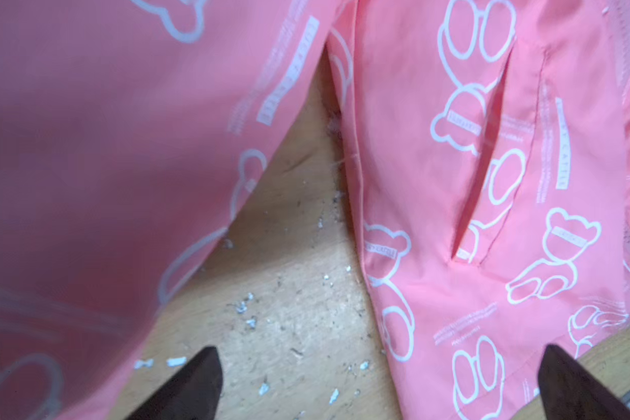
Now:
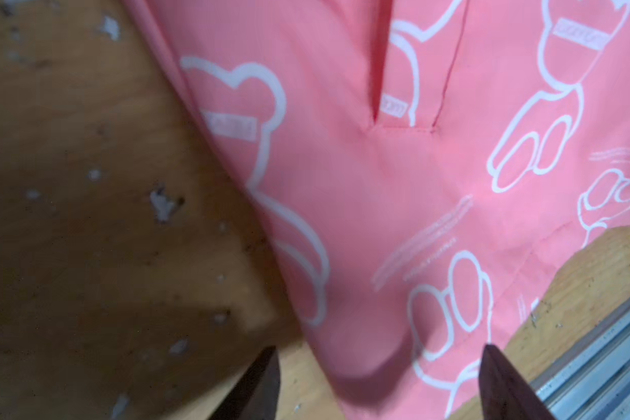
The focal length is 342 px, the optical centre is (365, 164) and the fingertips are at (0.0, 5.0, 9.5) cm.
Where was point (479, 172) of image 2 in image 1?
[501, 289]
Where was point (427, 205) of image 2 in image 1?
[469, 303]
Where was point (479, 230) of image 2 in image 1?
[498, 325]
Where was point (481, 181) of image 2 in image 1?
[502, 295]
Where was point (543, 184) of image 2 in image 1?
[543, 305]
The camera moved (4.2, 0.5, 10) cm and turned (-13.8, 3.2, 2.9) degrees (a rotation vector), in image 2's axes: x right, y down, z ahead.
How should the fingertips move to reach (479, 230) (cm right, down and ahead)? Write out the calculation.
In image 1: (498, 325)
Lens distortion: small, but non-square pixels can throw off triangulation
Depth by eye ≈ 11.2 cm
Right of the camera ≈ 3.7 cm
Down from the camera ≈ 2.0 cm
From the fingertips = (right, down, depth) − fingertips = (3.7, 2.0, 11.2) − (0.0, 5.0, 9.5) = (3.7, -3.0, 1.7) cm
Between the fingers? no
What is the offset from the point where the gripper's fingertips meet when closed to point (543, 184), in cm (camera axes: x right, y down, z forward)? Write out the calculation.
In image 1: (543, 305)
Lens distortion: small, but non-square pixels can throw off triangulation
Depth by eye ≈ 12.4 cm
Right of the camera = (x − centre x) × depth ÷ focal length = (543 − 365) × 12.4 ÷ 342 = 6.5 cm
Down from the camera = (y − centre y) × depth ÷ focal length = (184 − 164) × 12.4 ÷ 342 = 0.7 cm
From the fingertips = (right, down, depth) − fingertips = (6.5, 0.7, 12.4) − (0.0, 5.0, 9.5) = (6.5, -4.3, 2.9) cm
Between the fingers? no
